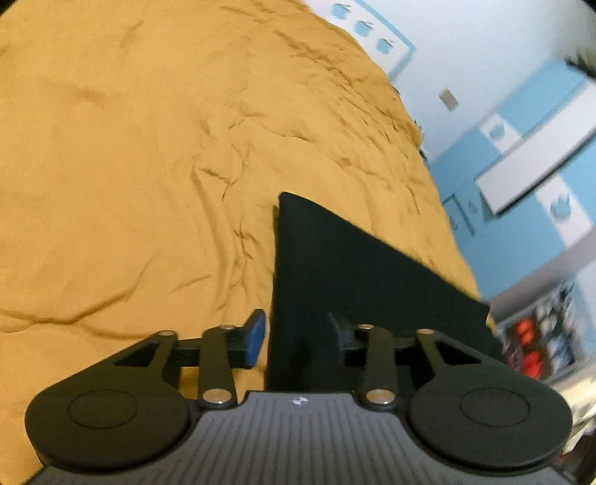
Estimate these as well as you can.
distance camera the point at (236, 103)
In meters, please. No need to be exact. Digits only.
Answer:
0.36
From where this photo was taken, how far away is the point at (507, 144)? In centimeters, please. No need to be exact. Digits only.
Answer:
146
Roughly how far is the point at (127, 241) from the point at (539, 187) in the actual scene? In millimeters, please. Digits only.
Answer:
1824
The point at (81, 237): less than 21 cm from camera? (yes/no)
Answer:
yes
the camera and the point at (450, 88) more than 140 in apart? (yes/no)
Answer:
no
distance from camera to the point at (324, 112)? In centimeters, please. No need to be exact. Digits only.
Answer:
56
